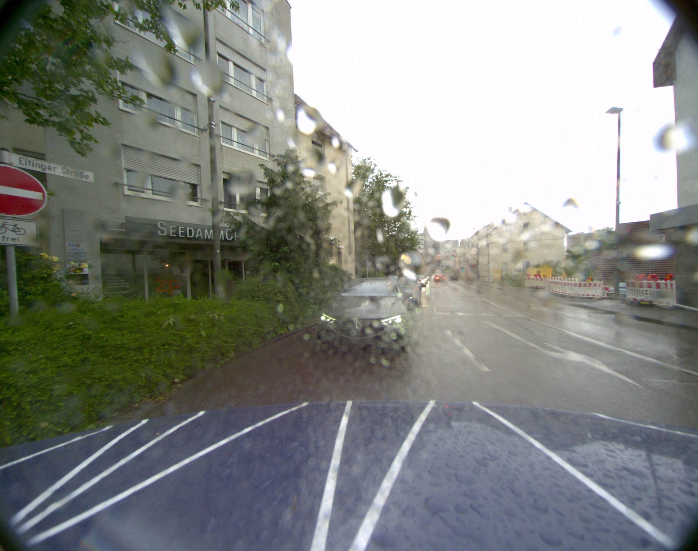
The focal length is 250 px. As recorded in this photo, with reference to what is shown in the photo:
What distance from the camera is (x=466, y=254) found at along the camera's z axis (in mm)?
63360

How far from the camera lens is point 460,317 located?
9.77 metres

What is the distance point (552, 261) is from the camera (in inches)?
1234

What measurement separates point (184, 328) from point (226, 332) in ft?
3.07

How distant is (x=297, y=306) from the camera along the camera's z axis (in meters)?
7.66

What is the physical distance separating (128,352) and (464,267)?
6596cm

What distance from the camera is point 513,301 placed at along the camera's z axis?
120ft

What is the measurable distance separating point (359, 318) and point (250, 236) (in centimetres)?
511

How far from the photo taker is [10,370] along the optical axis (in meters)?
2.51

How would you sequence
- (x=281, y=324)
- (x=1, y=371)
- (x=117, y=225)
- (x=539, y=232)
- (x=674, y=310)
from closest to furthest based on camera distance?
(x=1, y=371), (x=281, y=324), (x=117, y=225), (x=674, y=310), (x=539, y=232)

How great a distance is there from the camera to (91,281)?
7104 mm

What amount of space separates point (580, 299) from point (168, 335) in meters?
21.1

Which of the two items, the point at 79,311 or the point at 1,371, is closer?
the point at 1,371

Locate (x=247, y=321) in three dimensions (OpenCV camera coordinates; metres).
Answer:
(-2.17, 0.92, 5.16)

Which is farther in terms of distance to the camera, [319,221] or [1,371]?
[319,221]

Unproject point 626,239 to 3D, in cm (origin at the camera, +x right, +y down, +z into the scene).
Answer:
(4063, -566, 3602)

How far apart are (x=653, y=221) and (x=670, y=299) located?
318 cm

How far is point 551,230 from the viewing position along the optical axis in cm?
3497

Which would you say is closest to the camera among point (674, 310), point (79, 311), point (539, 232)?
point (79, 311)

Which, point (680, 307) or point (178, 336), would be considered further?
point (680, 307)

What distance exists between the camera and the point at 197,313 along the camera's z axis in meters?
4.58

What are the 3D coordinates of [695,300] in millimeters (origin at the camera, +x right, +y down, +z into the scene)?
(12852, 823, 9122)

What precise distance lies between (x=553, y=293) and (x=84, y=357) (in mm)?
24682
